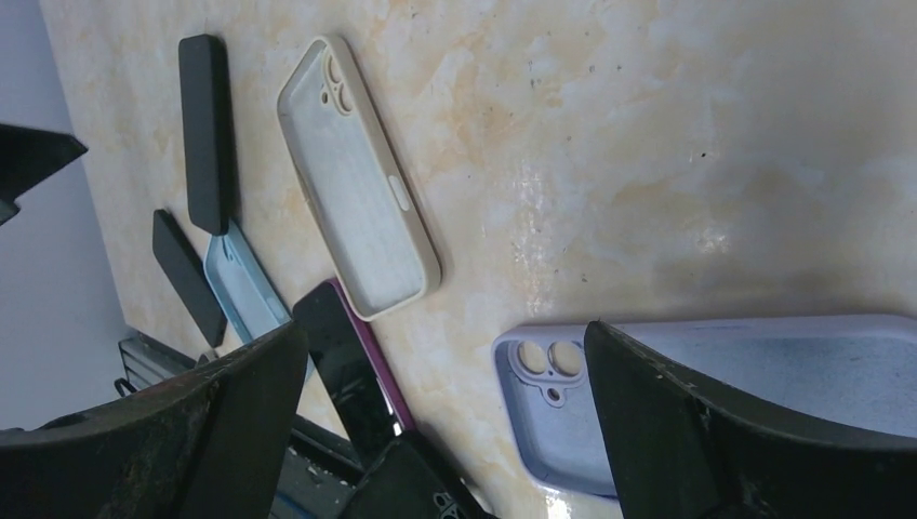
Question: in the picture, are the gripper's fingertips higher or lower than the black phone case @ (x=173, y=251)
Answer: lower

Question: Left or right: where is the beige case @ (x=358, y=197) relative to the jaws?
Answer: left

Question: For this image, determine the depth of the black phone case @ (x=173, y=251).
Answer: approx. 46.9cm

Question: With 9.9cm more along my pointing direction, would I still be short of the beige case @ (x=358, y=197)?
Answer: yes

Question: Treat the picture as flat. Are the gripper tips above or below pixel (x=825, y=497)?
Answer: above

